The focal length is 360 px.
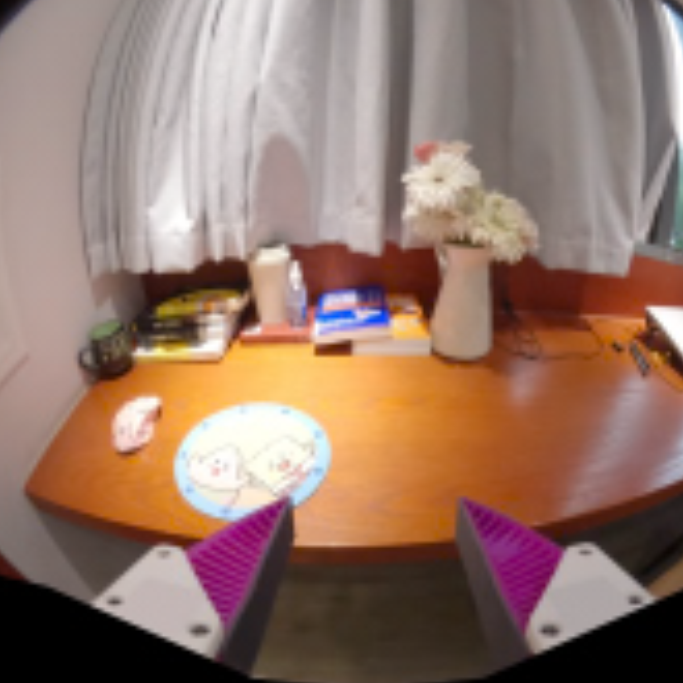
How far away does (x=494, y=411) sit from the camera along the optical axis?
20.57 inches

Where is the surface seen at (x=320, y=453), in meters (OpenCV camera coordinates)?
(-0.029, 0.147, 0.466)

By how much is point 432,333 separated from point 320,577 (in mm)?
899

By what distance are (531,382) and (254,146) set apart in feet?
2.120

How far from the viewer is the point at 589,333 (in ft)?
2.458

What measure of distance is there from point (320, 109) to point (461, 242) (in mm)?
398

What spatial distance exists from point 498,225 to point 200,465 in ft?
1.829

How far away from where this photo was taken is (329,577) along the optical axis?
1.015m

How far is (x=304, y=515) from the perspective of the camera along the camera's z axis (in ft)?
1.242

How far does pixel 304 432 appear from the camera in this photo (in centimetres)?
50.3

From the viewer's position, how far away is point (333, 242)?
0.798 m

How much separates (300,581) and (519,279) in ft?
3.709

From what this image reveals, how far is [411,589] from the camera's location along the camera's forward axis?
95.3 cm

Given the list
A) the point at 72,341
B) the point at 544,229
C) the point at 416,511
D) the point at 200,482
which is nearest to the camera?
the point at 416,511

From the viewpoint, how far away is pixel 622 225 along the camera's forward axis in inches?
24.06

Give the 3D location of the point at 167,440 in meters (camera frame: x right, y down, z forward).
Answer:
(-0.267, 0.145, 0.490)

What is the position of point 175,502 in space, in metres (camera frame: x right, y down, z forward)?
(-0.213, 0.198, 0.390)

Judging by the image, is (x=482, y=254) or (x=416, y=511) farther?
(x=482, y=254)

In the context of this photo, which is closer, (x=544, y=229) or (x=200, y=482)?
(x=200, y=482)

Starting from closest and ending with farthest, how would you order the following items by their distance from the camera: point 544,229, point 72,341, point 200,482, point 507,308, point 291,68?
1. point 200,482
2. point 291,68
3. point 72,341
4. point 544,229
5. point 507,308

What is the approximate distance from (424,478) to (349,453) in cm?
10.5

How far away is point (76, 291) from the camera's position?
57.4 cm

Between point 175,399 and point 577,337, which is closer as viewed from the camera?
point 175,399
